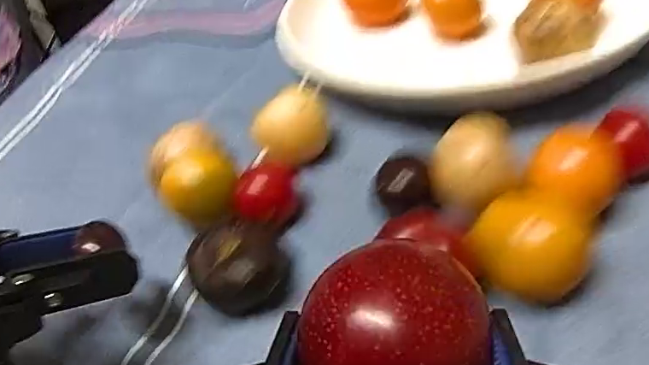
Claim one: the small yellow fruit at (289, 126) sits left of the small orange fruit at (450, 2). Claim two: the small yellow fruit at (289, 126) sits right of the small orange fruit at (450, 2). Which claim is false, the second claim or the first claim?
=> The second claim
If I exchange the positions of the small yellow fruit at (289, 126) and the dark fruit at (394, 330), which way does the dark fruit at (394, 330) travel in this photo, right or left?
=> Left
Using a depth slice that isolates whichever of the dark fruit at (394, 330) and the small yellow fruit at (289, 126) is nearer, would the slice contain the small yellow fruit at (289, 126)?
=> No
